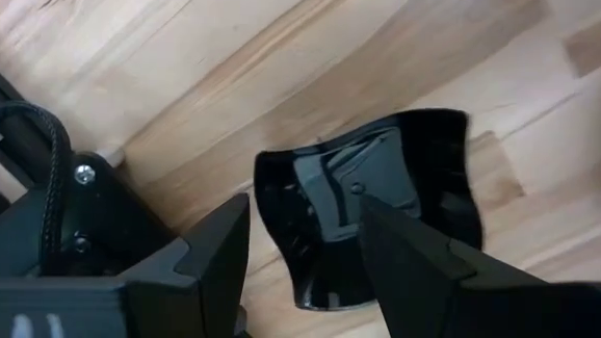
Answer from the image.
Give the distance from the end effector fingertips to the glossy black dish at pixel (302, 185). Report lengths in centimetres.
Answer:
5.1 cm
